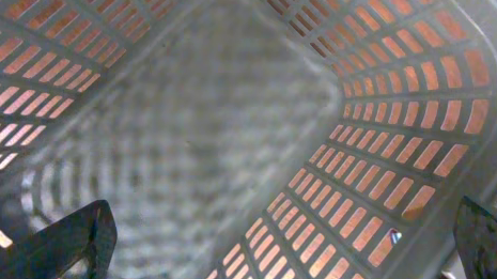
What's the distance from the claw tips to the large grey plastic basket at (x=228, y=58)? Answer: The gap is 13.0 in.
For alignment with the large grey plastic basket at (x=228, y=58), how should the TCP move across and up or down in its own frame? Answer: It's 2.8 in to the left and 2.7 in down.
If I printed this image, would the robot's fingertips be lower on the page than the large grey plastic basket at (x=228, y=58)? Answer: Yes.
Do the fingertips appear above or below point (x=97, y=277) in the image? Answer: The fingertips appear above point (x=97, y=277) in the image.
